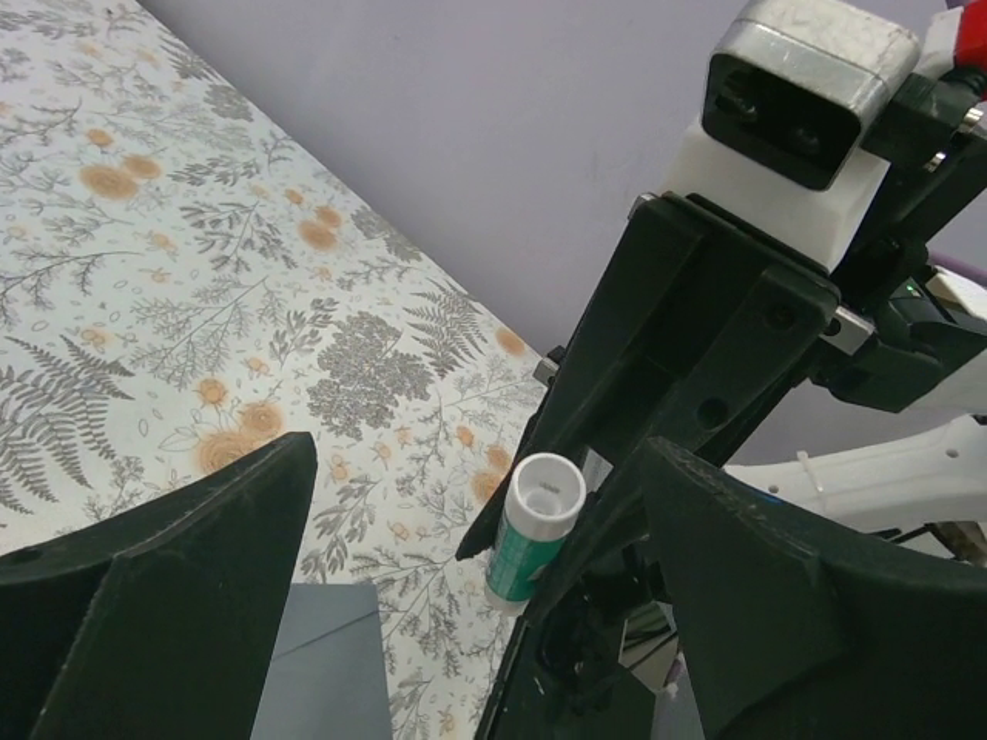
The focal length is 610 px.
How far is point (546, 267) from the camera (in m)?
0.694
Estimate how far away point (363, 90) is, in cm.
67.0
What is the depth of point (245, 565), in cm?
10.8
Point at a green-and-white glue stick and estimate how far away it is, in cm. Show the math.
Pixel: (532, 532)
Edge pixels: (498, 524), (563, 543)
Size in the image = sqrt((563 - 498)**2 + (543 - 524)**2) = 68 px
True size ~ 1.8 cm
Depth = focal length * true size / size in the image = 610 * 1.8 / 68 = 16.1 cm
